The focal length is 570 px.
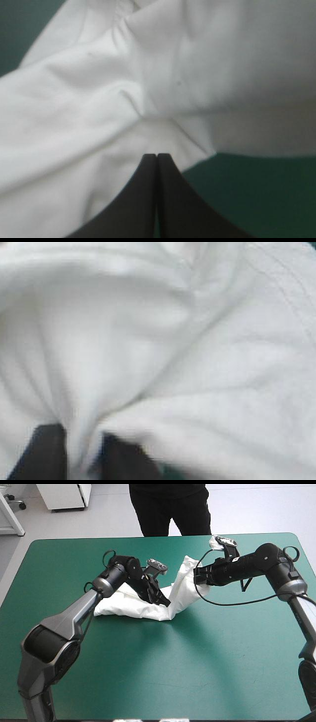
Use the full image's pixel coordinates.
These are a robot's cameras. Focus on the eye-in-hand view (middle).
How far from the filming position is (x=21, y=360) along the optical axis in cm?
11.9

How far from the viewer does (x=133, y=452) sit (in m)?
0.107

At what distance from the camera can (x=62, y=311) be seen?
11.0cm

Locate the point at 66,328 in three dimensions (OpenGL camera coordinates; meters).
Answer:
(-0.018, 0.006, -0.110)

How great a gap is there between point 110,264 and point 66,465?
1.46 inches

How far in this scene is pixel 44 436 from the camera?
0.362ft

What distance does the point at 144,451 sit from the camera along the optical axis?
116 mm

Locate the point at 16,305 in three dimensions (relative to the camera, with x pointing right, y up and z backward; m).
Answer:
(-0.030, 0.012, -0.119)

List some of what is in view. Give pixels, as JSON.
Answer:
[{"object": "T-shirt", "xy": [196, 319]}]

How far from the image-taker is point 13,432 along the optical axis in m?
0.124

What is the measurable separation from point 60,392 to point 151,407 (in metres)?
0.018

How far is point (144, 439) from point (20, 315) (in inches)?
1.45

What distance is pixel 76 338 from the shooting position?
11.0 cm

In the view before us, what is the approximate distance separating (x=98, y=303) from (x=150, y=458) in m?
0.030

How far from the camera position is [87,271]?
10.6 centimetres
